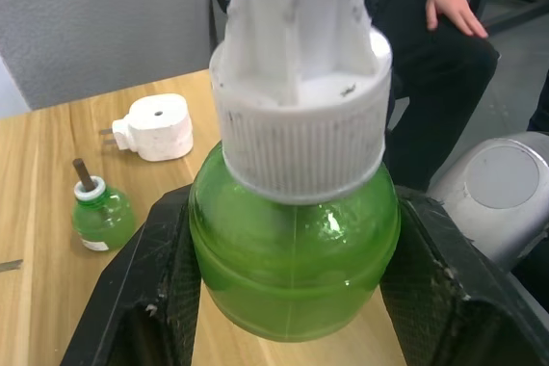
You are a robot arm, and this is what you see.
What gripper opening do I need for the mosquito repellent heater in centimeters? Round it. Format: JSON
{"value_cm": 8}
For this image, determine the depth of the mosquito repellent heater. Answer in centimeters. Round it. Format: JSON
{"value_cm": 35}
